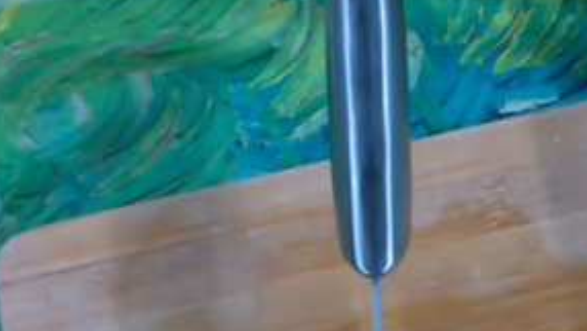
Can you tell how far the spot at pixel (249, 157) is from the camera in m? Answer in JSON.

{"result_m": 0.338}

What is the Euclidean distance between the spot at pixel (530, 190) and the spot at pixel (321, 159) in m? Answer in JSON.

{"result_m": 0.075}

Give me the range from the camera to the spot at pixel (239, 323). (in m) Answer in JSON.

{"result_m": 0.311}

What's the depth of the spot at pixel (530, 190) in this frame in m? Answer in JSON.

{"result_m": 0.309}

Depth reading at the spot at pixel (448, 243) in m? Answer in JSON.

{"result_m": 0.309}

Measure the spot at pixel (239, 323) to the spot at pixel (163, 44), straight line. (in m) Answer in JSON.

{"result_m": 0.109}

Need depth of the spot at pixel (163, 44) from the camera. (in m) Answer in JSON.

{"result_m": 0.349}

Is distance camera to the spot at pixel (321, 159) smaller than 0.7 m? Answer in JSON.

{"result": true}

